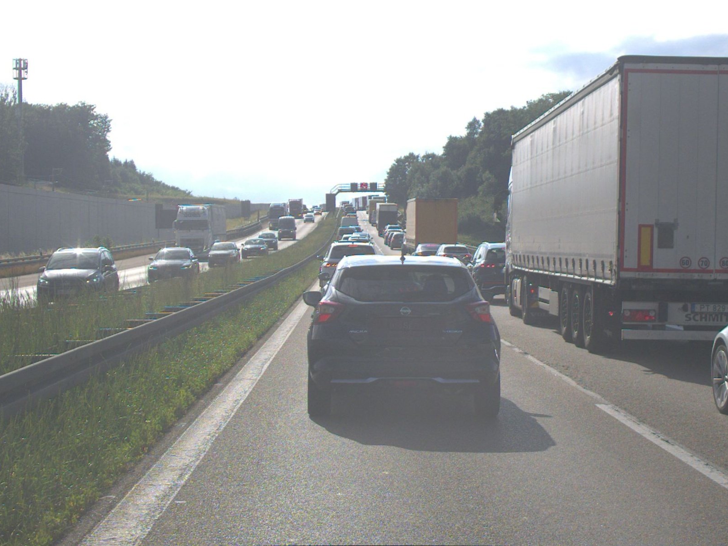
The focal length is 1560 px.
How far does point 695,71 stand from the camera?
65.8ft

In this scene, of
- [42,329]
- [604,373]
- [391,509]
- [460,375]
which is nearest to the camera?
[391,509]

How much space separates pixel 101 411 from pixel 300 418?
344cm

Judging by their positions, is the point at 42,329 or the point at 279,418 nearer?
the point at 42,329

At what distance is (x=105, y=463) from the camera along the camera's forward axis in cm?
1035

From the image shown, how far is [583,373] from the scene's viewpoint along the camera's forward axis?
763 inches

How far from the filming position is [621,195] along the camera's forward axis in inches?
821

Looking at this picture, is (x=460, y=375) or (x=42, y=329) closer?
(x=42, y=329)

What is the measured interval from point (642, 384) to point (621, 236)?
3.47 m

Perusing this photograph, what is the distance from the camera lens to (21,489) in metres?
8.40

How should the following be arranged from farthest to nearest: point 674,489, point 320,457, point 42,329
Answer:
point 42,329, point 320,457, point 674,489

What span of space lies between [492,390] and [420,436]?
83 centimetres

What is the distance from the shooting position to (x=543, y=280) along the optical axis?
30913 millimetres

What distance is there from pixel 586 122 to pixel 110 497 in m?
16.4

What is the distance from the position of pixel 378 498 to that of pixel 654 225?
11315 millimetres

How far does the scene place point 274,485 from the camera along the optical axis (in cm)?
1013

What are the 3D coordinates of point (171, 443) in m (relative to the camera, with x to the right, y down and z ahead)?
(-1.52, 1.34, 12.33)

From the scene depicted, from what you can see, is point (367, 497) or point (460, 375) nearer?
point (367, 497)

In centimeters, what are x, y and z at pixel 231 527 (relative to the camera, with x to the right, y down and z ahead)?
(-73, 139, 859)

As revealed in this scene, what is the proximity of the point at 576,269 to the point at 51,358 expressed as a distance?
50.6ft

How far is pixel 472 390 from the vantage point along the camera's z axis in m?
13.4

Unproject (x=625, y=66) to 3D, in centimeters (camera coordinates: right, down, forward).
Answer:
(338, -265, 2016)

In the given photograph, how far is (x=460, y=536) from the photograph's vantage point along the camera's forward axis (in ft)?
27.4
